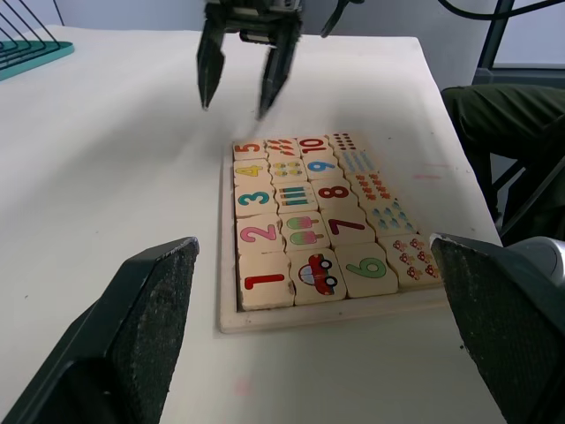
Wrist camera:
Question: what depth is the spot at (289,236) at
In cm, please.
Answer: 21.3

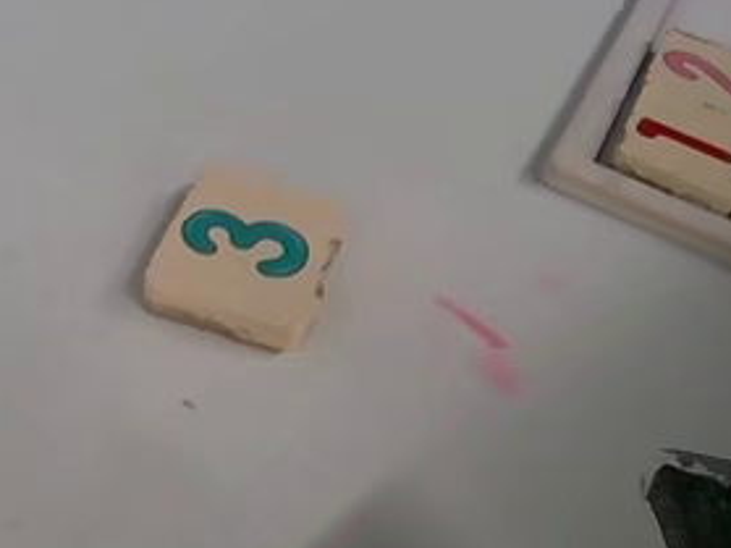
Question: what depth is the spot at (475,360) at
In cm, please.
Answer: 16.9

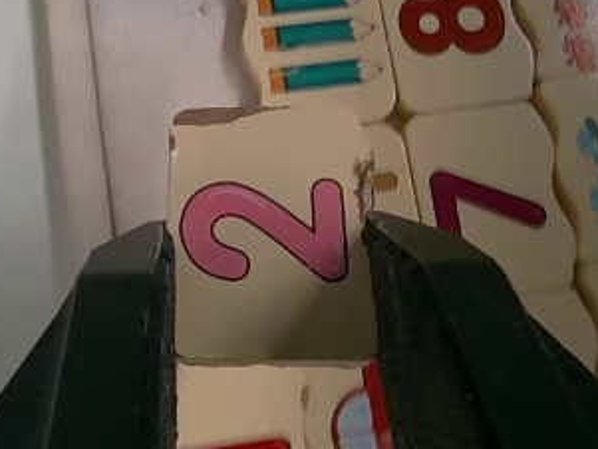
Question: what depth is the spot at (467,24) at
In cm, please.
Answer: 15.6

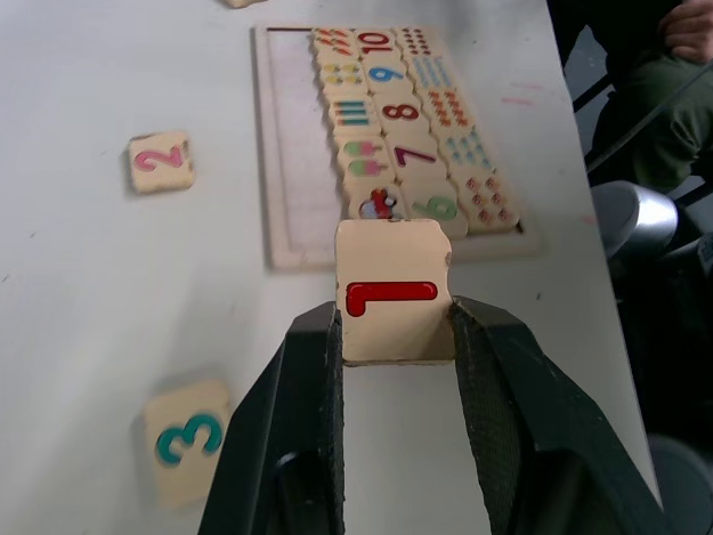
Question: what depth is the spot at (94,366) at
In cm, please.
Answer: 16.1

